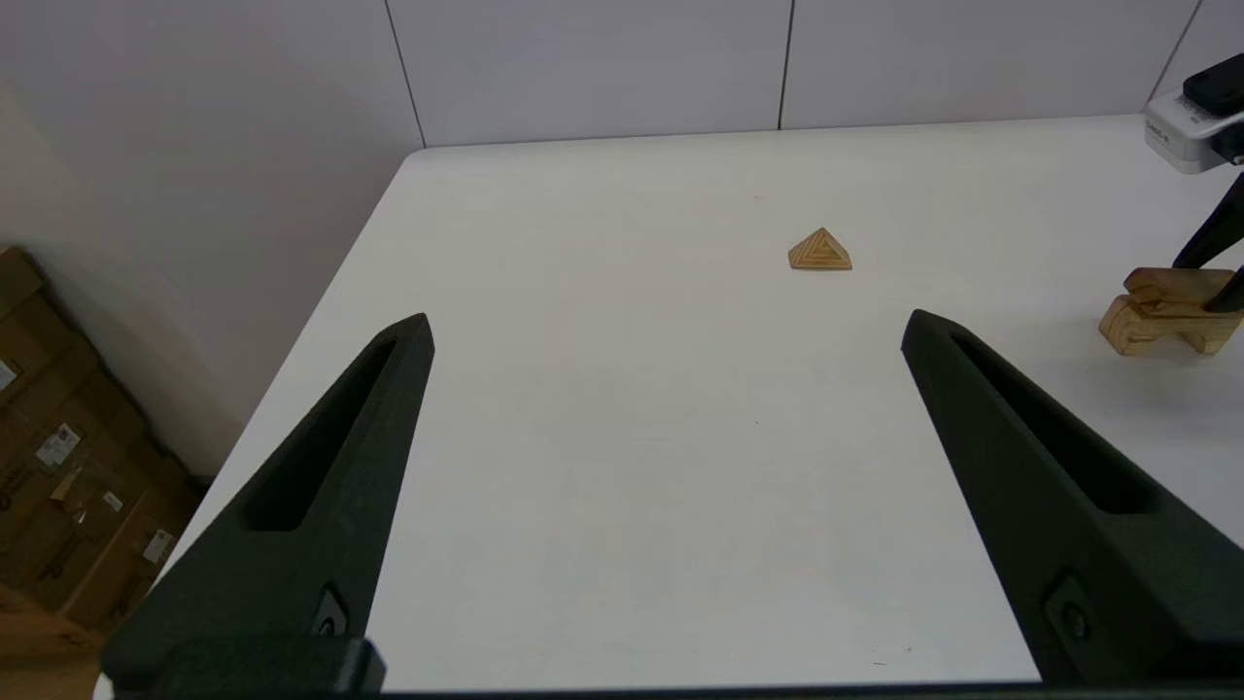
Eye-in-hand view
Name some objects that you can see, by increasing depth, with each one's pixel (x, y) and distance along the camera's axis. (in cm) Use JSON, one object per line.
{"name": "wooden triangle block", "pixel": [820, 251], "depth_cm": 49.5}
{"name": "cardboard box", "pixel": [32, 334], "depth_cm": 89.1}
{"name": "cardboard box", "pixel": [30, 409], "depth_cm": 89.2}
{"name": "cardboard box", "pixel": [55, 449], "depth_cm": 93.4}
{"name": "cardboard box", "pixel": [131, 563], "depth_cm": 108.3}

